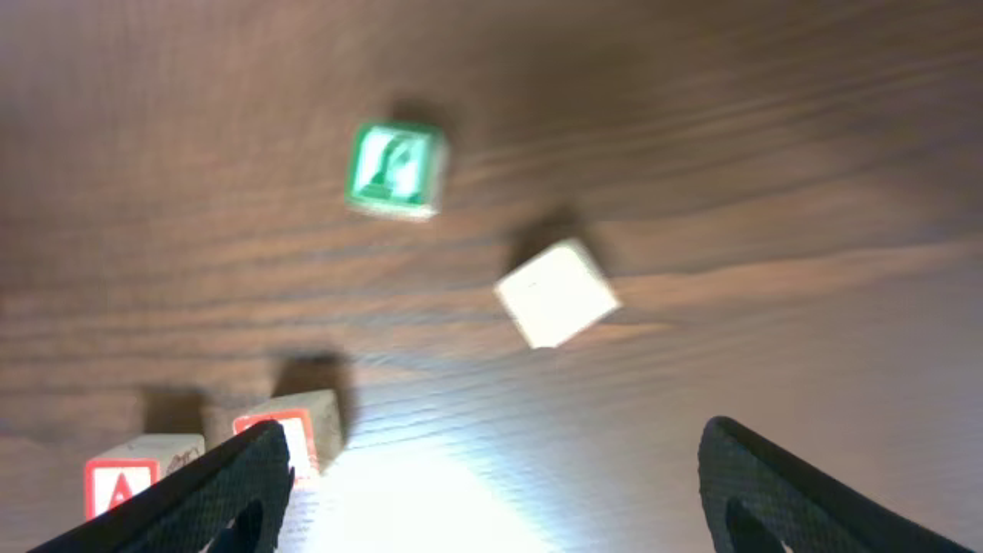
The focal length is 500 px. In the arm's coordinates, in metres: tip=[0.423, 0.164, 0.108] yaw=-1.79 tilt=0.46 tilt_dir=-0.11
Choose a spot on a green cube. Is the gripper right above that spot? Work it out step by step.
Green cube: pixel (397, 169)
Going straight down, the gripper lands at: (503, 362)
Error right in the image: about -0.039 m
Error up in the image: about 0.075 m
Image right, in the arm's axes = (cos(yaw), sin(yaw)) = (cos(-1.79), sin(-1.79)) = (-0.217, -0.976)
Image up, in the arm's axes = (-sin(yaw), cos(yaw)) = (0.976, -0.217)
Move = error right * image right + error up * image up = -0.039 * (-0.217, -0.976) + 0.075 * (0.976, -0.217) = (0.082, 0.022) m
Goal = tip + move = (0.423, 0.164) + (0.082, 0.022) = (0.505, 0.186) m
Length of the move = sqrt(0.082^2 + 0.022^2) = 0.085 m
Lined up (within 0.02 m)? 0.085 >= 0.02, so no
